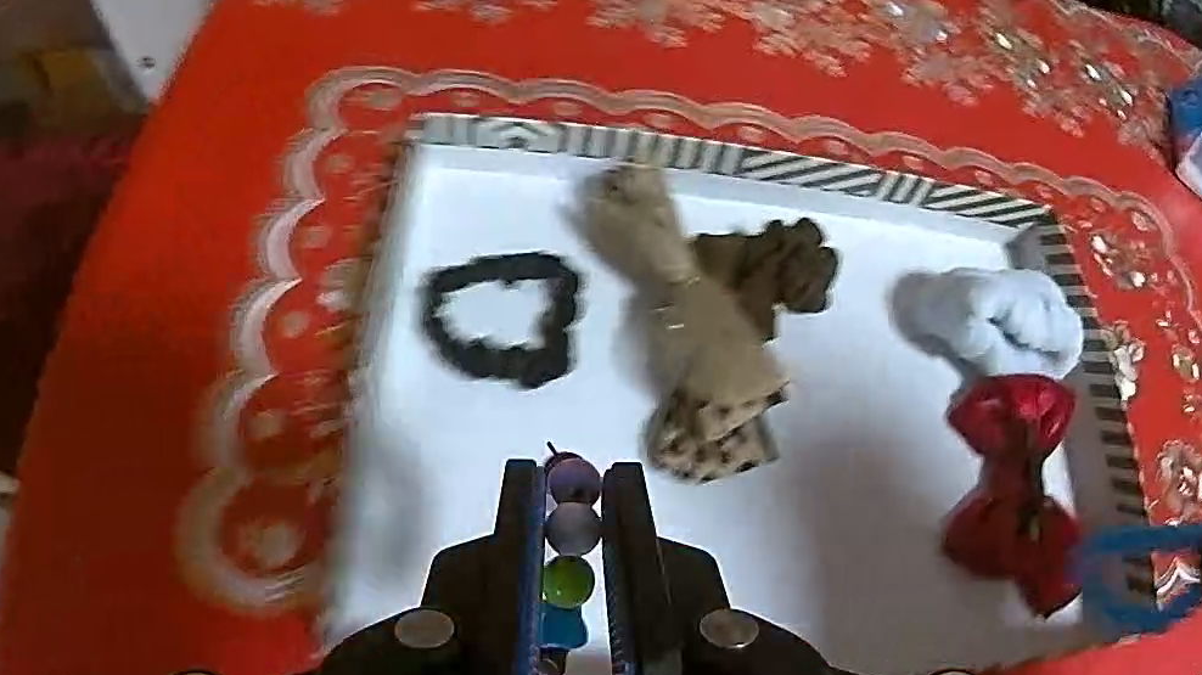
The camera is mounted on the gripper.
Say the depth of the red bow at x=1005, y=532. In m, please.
0.268
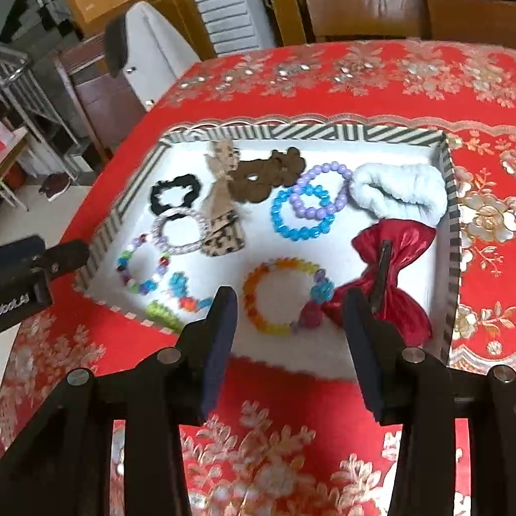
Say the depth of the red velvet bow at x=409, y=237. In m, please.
0.226
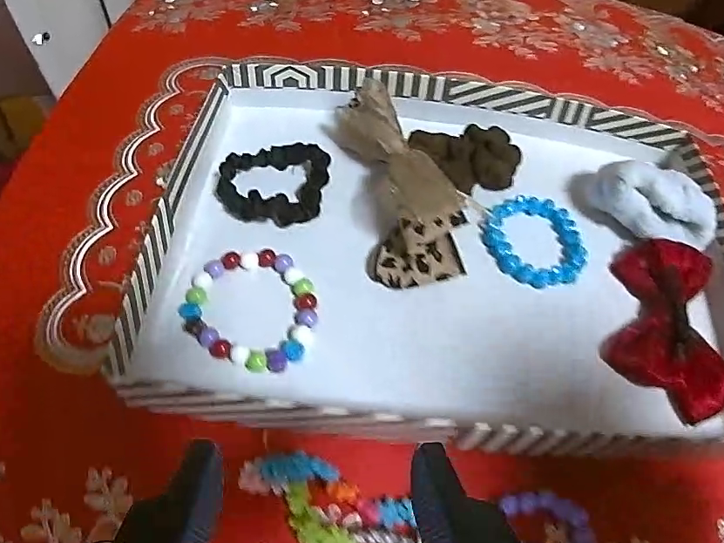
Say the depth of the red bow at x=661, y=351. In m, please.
0.237
